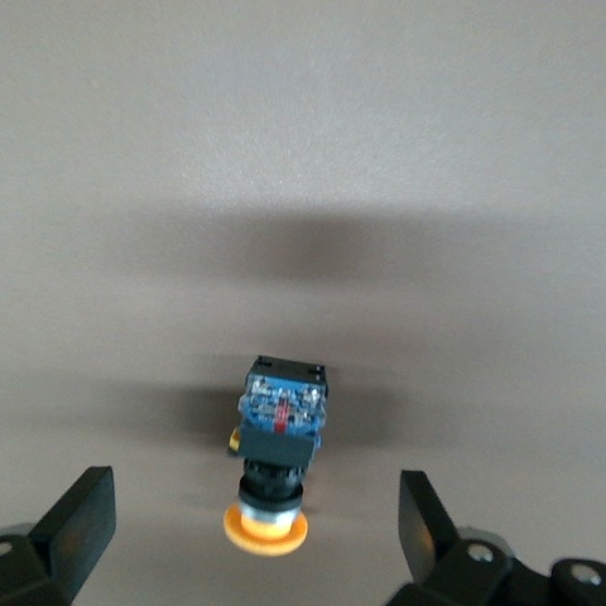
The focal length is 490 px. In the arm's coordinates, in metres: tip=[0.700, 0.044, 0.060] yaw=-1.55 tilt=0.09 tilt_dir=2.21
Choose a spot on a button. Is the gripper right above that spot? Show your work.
Button: pixel (278, 461)
Where the gripper would land: (272, 434)
Gap right in the image ≈ 0.002 m
Gap up in the image ≈ -0.012 m
Image right, in the arm's axes = (cos(yaw), sin(yaw)) = (cos(-1.55), sin(-1.55)) = (0.021, -1.000)
Image up, in the arm's axes = (-sin(yaw), cos(yaw)) = (1.000, 0.021)
Move = gap right · image right + gap up · image up = 0.002 · (0.021, -1.000) + (-0.012) · (1.000, 0.021) = (-0.012, -0.002) m
New position = tip + move = (0.700, 0.044) + (-0.012, -0.002) = (0.688, 0.042) m
Length of the move = √((-0.012)² + (-0.002)²) = 0.012 m
Lined up (within 0.02 m)? 0.012 < 0.02, so yes
